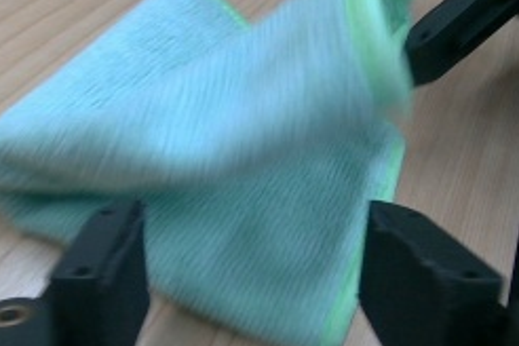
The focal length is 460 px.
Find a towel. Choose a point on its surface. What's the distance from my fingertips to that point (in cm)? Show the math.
Where the fingertips would meet: pixel (266, 251), depth ≈ 11.2 cm
Towel: pixel (212, 117), depth ≈ 14.8 cm
Ahead = object depth - fingertip depth = 14.8 - 11.2 = 3.6 cm
Right of the fingertips ≈ -1.4 cm
Down from the fingertips ≈ -4.3 cm
Total distance = √(ahead² + right² + down²) = √(3.6² + (-1.4)² + (-4.3)²) = 5.8 cm
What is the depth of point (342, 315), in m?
0.147
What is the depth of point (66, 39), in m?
0.191
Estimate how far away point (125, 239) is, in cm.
9.3
